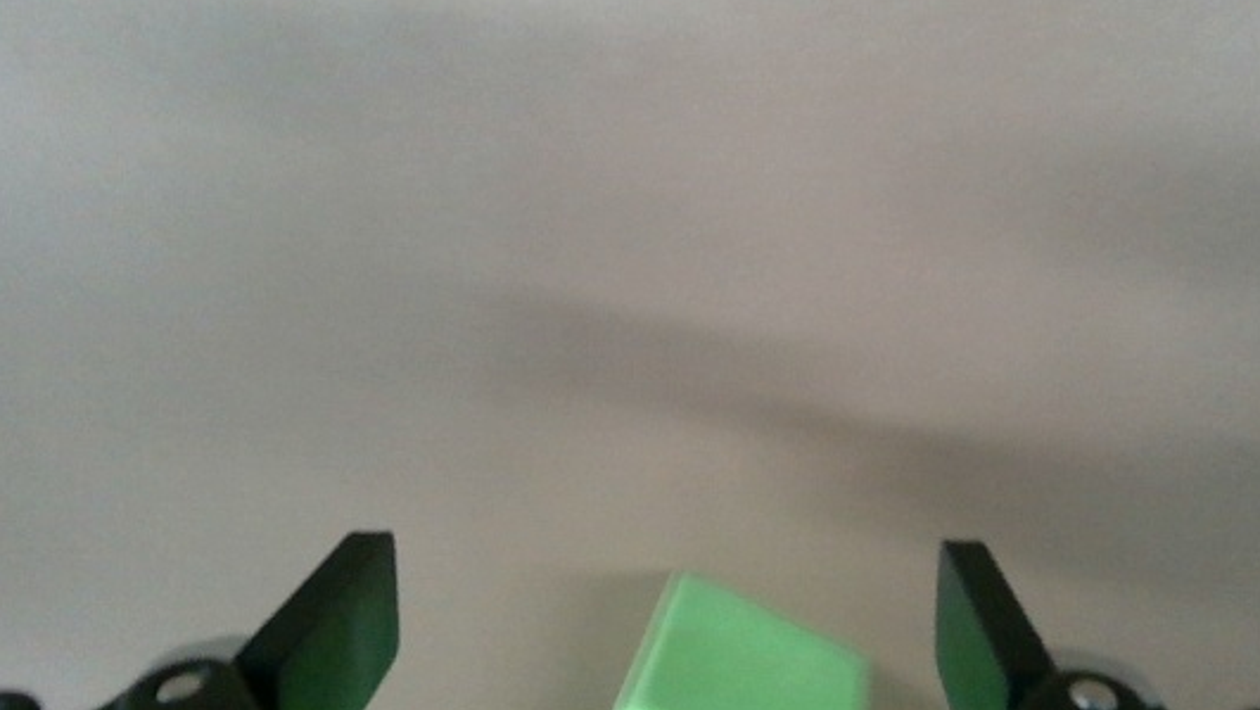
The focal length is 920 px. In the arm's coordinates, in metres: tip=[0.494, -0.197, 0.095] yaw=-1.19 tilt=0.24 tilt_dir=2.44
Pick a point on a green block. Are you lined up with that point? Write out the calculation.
Green block: pixel (743, 704)
Spot straight below the gripper: (764, 388)
Offset right in the image ≈ 0.000 m
Offset up in the image ≈ -0.072 m
Image right, in the arm's axes = (cos(yaw), sin(yaw)) = (cos(-1.19), sin(-1.19)) = (0.372, -0.928)
Image up, in the arm's axes = (-sin(yaw), cos(yaw)) = (0.928, 0.372)
Move = offset right × image right + offset up × image up = 0.000 × (0.372, -0.928) + (-0.072) × (0.928, 0.372) = (-0.067, -0.027) m
Goal = tip + move = (0.494, -0.197) + (-0.067, -0.027) = (0.427, -0.224) m
Distance to move = √((-0.067)² + (-0.027)²) = 0.072 m
Lined up (within 0.02 m)? 0.072 ≥ 0.02, so no
